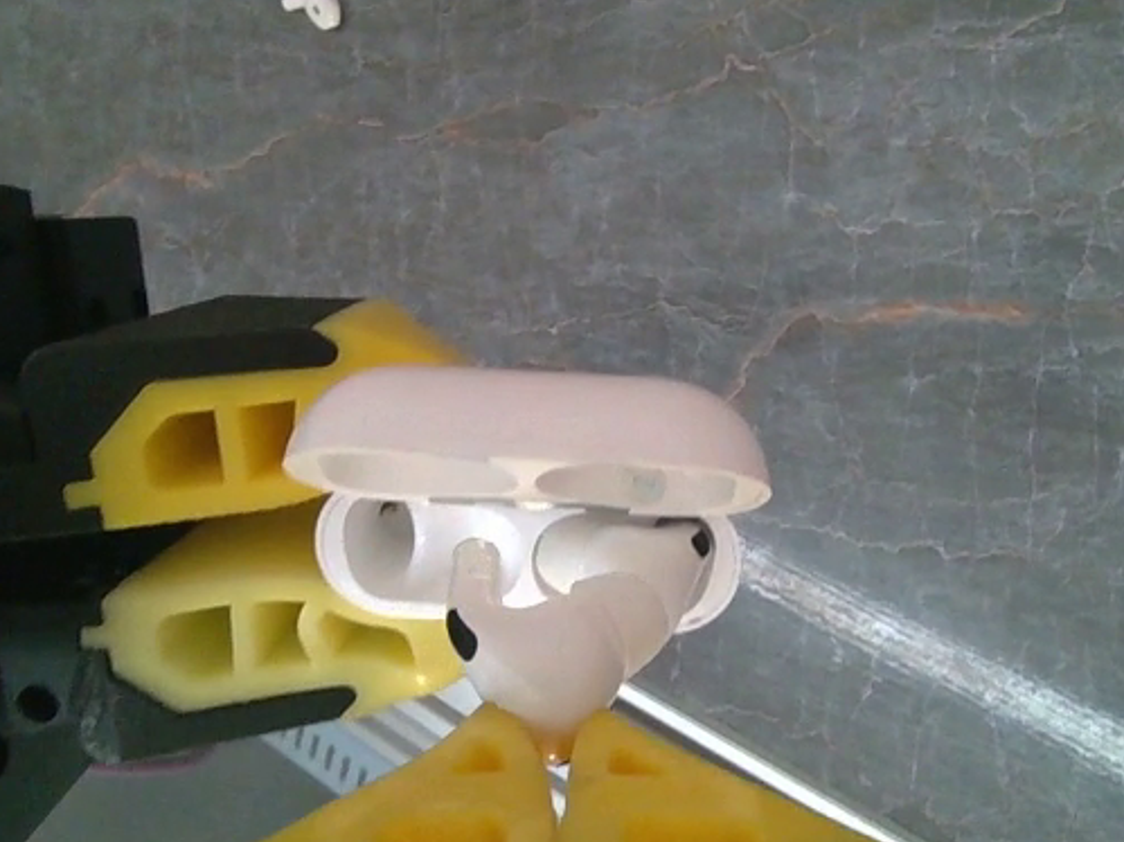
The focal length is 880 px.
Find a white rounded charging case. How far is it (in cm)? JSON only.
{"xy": [589, 494], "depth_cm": 11.0}
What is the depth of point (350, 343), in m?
0.124
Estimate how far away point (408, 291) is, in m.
0.398
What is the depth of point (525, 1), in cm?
35.0
